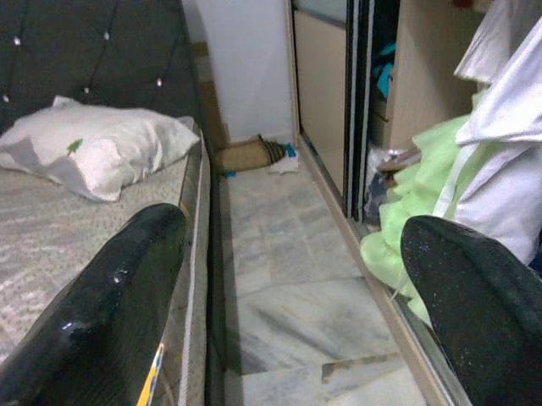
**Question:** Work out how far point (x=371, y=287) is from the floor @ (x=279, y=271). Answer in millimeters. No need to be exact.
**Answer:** ~302 millimeters

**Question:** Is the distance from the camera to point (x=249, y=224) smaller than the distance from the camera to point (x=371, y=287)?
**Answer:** no

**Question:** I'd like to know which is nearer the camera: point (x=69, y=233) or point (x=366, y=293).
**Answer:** Should be point (x=69, y=233).

